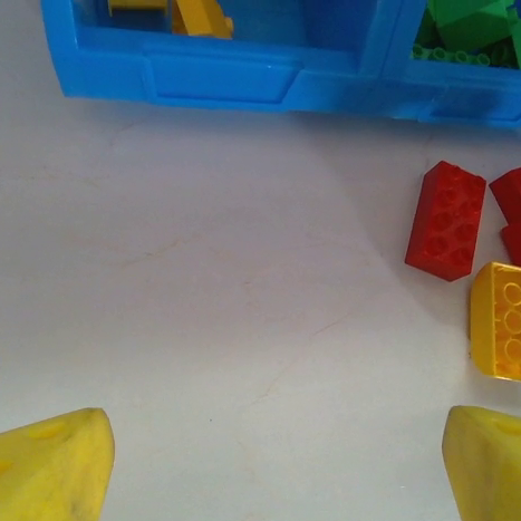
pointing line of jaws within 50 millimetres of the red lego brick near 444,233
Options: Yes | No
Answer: No
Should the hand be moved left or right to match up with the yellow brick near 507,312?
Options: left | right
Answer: right
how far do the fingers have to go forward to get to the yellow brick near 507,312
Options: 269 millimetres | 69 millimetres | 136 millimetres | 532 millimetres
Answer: 136 millimetres
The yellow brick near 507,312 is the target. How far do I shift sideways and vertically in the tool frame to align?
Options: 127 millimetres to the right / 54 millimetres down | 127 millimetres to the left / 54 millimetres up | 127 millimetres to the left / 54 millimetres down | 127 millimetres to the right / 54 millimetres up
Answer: 127 millimetres to the right / 54 millimetres down
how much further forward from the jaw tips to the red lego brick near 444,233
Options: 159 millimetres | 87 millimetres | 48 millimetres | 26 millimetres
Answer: 159 millimetres
